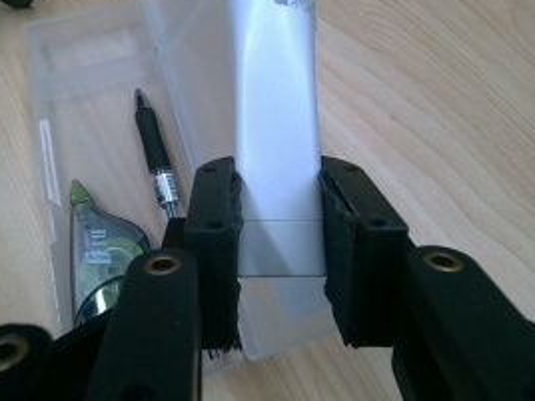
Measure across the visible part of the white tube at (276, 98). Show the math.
Real size ≈ 1.9 cm
Opposite edges: (236, 100), (314, 97)
Apparent size = √((314 - 236)² + (100 - 97)²) = 78 px
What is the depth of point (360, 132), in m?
0.243
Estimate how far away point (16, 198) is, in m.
0.226
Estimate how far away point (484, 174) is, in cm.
23.2
